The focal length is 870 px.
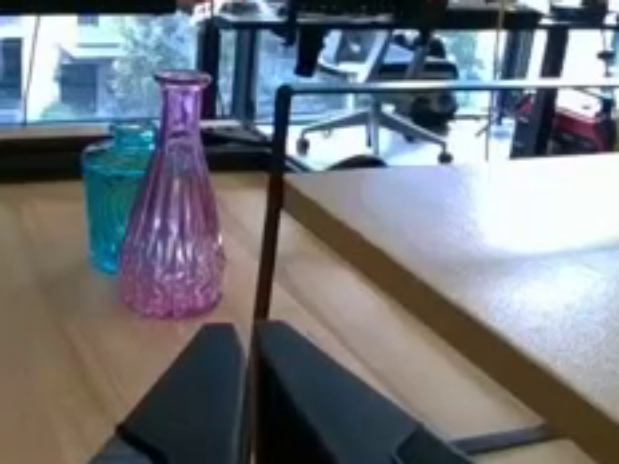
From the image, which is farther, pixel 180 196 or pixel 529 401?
pixel 180 196

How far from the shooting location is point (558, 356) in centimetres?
22.1

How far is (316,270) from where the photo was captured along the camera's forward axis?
62.7 centimetres

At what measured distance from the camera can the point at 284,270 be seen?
62.1 centimetres

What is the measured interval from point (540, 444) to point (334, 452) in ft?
1.333

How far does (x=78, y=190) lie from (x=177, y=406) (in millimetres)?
683

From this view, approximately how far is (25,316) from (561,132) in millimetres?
3313

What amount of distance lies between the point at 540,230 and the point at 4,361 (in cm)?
29.5

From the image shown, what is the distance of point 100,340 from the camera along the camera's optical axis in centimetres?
49.3

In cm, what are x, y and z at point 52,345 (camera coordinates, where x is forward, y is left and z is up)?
(47.9, 14.7, -6.5)

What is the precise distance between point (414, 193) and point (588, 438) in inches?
5.47

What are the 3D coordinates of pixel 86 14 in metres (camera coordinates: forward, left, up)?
(1.143, 0.305, 0.297)

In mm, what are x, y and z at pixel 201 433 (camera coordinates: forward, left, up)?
(74, 9, -17)

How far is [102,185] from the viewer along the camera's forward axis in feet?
1.834

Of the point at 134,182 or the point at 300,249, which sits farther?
the point at 300,249

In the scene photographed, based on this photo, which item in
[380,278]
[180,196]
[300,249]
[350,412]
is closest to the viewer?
[350,412]

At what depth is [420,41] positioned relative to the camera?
3042 millimetres

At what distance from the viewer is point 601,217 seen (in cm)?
32.0

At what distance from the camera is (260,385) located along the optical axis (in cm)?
9.0

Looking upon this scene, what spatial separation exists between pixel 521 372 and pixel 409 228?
8.3 cm

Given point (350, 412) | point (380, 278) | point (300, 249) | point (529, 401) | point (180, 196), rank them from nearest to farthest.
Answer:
point (350, 412) → point (529, 401) → point (380, 278) → point (180, 196) → point (300, 249)

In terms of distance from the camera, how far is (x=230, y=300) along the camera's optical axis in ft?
1.845

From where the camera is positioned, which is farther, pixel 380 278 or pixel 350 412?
pixel 380 278
